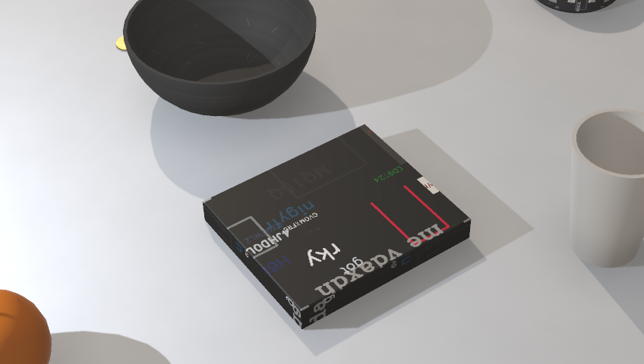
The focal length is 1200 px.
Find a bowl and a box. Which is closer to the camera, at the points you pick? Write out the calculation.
Bowl: at (219, 51), depth: about 102.6 cm
Box: at (335, 224), depth: about 85.4 cm
Comparison: 85.4 < 102.6
Closer: box
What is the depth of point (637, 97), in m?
0.982
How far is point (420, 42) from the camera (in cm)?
104.1
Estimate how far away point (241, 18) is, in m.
1.027
